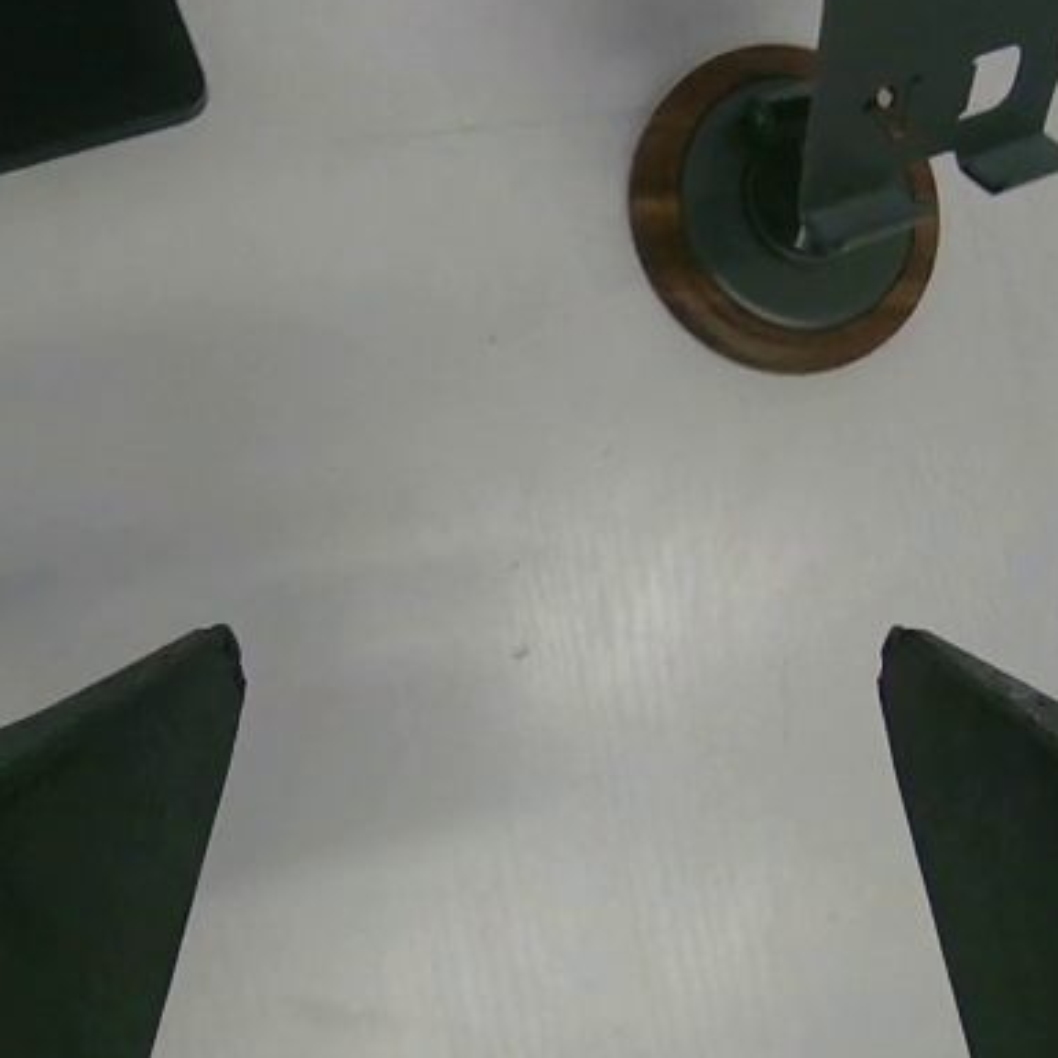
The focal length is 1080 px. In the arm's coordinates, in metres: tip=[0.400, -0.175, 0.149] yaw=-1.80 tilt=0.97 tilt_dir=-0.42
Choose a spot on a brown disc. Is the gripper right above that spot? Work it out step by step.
Brown disc: at (718, 320)
Where the gripper would land: (426, 622)
Gap right in the image ≈ 0.078 m
Gap up in the image ≈ 0.082 m
Image right, in the arm's axes = (cos(yaw), sin(yaw)) = (cos(-1.80), sin(-1.80)) = (-0.227, -0.974)
Image up, in the arm's axes = (-sin(yaw), cos(yaw)) = (0.974, -0.227)
Move = gap right × image right + gap up × image up = 0.078 × (-0.227, -0.974) + 0.082 × (0.974, -0.227) = (0.062, -0.095) m
New position = tip + move = (0.400, -0.175) + (0.062, -0.095) = (0.462, -0.270) m
Length of the move = √(0.062² + (-0.095)²) = 0.113 m
Lined up (within 0.02 m)? 0.113 ≥ 0.02, so no
